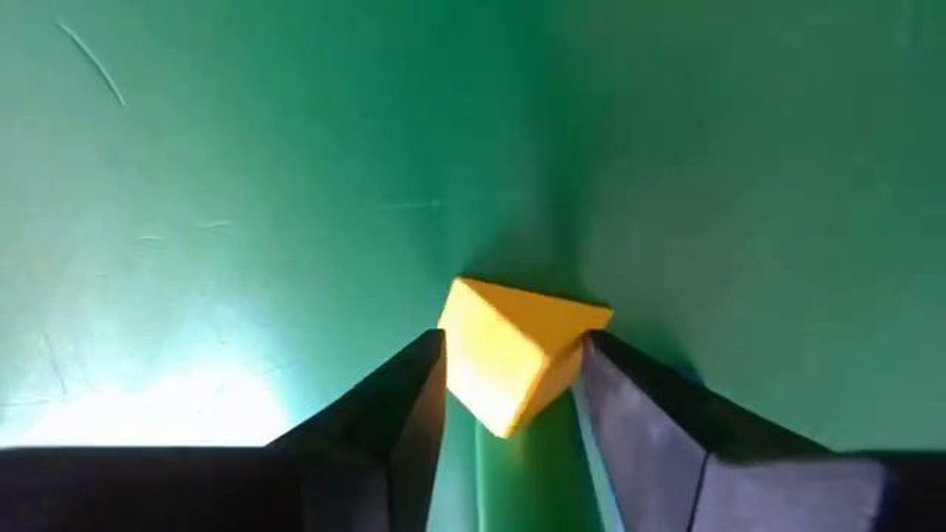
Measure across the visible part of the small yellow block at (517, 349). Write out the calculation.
Physical size ≈ 3.3 cm
Opposite edges: (500, 436), (530, 292)
Size in pixels = sqrt((530 - 500)^2 + (436 - 292)^2) = 147 px
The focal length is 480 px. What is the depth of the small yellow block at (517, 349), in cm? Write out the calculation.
Distance = focal length * physical size / size in pixels = 480 * 3.3 / 147 = 10.8 cm
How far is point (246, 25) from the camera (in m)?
0.079
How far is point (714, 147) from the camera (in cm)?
9.3
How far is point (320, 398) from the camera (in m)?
0.135
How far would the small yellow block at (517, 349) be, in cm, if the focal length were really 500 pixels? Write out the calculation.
Distance = focal length * physical size / size in pixels = 500 * 3.3 / 147 = 11.2 cm
